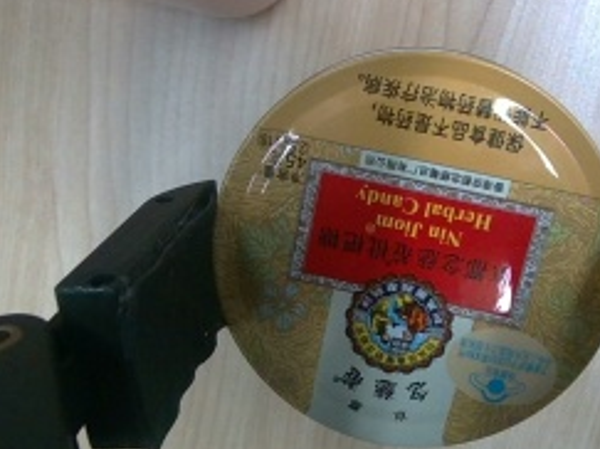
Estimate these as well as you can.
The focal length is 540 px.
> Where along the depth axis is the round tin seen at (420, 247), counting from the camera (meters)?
0.085m
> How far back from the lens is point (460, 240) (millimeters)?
83mm
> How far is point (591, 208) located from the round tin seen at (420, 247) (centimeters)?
2.8cm
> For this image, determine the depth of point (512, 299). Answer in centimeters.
8.4cm
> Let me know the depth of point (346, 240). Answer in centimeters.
8.7cm
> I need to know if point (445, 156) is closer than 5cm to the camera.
no
